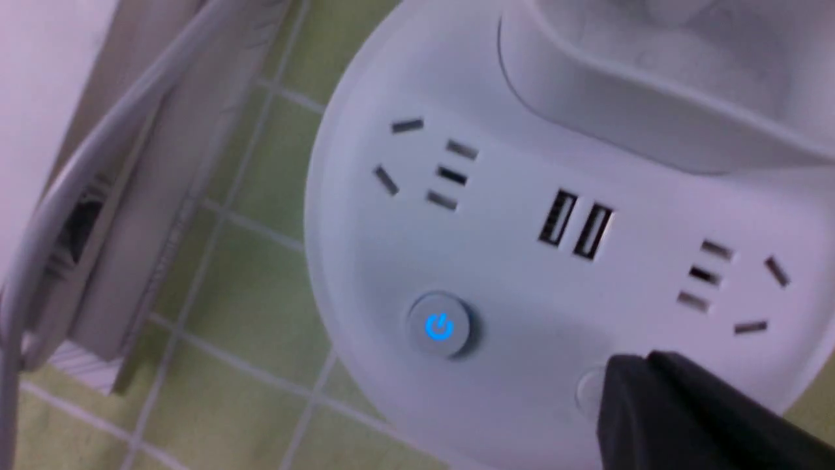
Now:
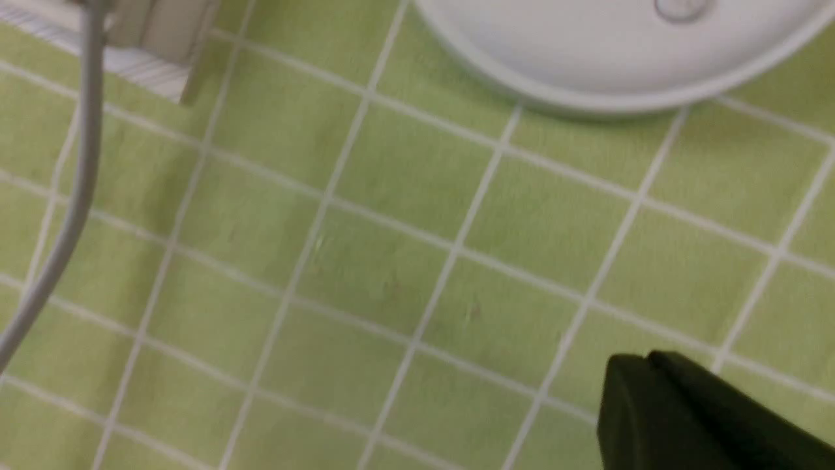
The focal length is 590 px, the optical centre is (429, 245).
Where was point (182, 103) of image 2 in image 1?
[113, 392]
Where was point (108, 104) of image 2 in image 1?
[34, 387]
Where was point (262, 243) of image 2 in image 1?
out of view
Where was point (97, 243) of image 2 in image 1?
out of view
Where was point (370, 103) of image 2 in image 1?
[317, 404]
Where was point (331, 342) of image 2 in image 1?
out of view
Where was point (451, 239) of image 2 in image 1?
out of view
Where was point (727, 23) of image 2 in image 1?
hidden
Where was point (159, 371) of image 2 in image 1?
out of view
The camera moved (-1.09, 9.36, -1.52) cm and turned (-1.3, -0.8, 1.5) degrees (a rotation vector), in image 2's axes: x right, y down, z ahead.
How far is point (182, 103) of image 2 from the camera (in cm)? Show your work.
Match in image 1: (113, 392)
Lens distortion: small
Corrected for the turn = (113, 392) rotated by (1.3, 0.8, -1.5) degrees = (129, 385)
Disparity in y = 385 - 103 = 282 px
Pixels from centre = 385 - 245 = 140 px
Depth = (focal length * move down - pixels from centre * move ahead) / disparity = (590 * 9.36 - 140 * (-1.52)) / 282 = (5522.4 - (-212.8)) / 282 = 5735.2 / 282 = 20.3 cm
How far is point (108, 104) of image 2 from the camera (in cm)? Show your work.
Match in image 1: (34, 387)
Lens distortion: small
Corrected for the turn = (34, 387) rotated by (1.3, 0.8, -1.5) degrees = (51, 382)
Disparity in y = 382 - 104 = 278 px
Pixels from centre = 382 - 245 = 137 px
Depth = (focal length * move down - pixels from centre * move ahead) / disparity = (590 * 9.36 - 137 * (-1.52)) / 278 = (5522.4 - (-208.24)) / 278 = 5730.64 / 278 = 20.6 cm
